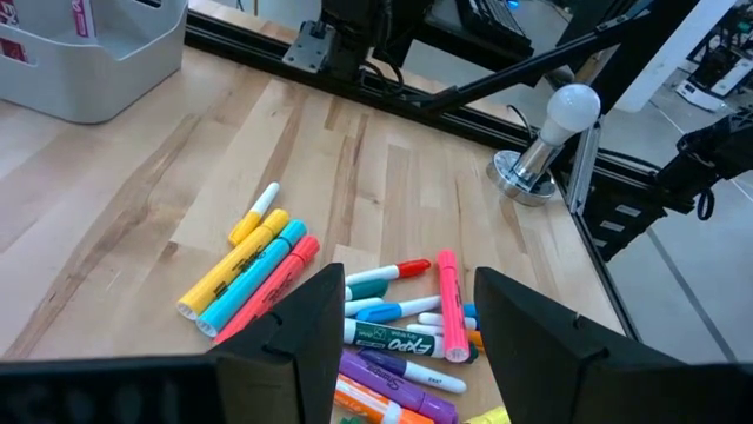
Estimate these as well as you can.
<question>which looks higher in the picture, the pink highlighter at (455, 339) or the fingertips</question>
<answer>In the picture, the fingertips appear higher than the pink highlighter at (455, 339).</answer>
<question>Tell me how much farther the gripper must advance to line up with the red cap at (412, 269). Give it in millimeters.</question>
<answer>Around 216mm to go.</answer>
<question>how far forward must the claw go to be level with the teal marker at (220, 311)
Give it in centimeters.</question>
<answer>About 12.1cm along the axis.</answer>
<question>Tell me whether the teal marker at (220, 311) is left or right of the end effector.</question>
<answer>Looks like left.</answer>
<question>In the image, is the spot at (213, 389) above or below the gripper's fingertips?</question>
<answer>In the image, the spot at (213, 389) is below the gripper's fingertips.</answer>
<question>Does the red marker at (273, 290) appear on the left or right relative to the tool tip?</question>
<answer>Going by the photo, left.</answer>
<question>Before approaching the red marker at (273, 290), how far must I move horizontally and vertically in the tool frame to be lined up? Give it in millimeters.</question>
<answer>Go 89mm left and 93mm down.</answer>
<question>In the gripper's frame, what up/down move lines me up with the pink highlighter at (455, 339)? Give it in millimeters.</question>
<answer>The gripper should go 130mm down.</answer>
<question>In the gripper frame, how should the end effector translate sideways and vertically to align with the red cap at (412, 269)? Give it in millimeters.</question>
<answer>It's 19mm right and 110mm down in the gripper's frame.</answer>
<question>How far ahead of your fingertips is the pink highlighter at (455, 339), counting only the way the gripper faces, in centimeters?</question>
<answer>That'd be 14.0cm.</answer>
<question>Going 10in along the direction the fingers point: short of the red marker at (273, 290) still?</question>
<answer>no</answer>
